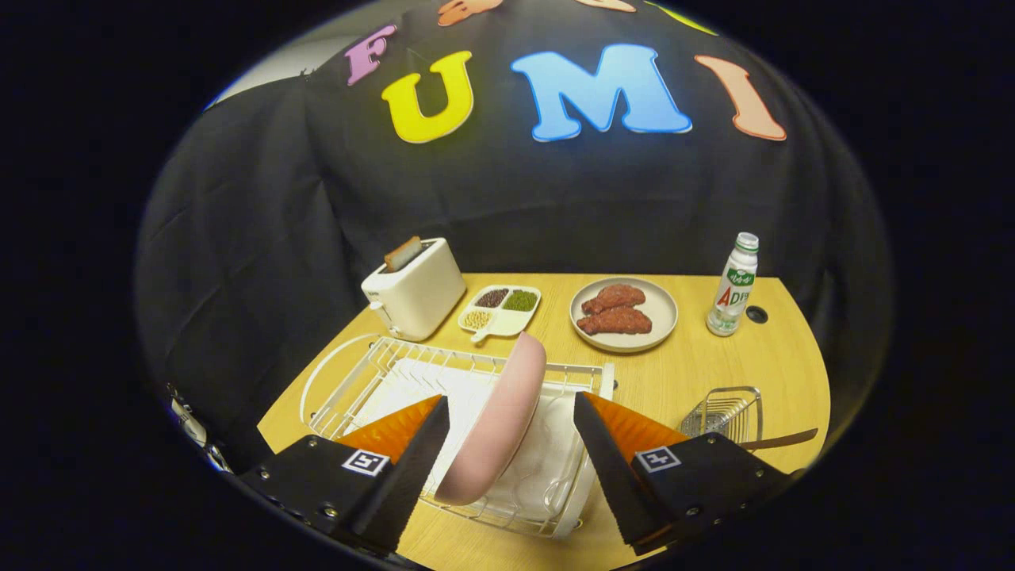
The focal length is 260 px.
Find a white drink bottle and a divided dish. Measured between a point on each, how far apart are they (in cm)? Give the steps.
White drink bottle: at (734, 285), depth ≈ 28.7 cm
Divided dish: at (501, 311), depth ≈ 54.5 cm
Offset in the image plane ≈ 36.1 cm
Depth offset = 54.5 - 28.7 = 25.8 cm
Distance = sqrt(offset in the image plane^2 + depth offset^2) = sqrt(36.1^2 + 25.8^2) = 44.4 cm
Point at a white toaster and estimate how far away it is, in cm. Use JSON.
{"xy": [416, 293], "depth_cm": 49.8}
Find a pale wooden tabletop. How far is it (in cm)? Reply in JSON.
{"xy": [697, 373], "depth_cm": 30.0}
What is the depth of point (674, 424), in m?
0.245
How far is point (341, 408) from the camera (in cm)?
35.6
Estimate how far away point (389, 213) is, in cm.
73.9
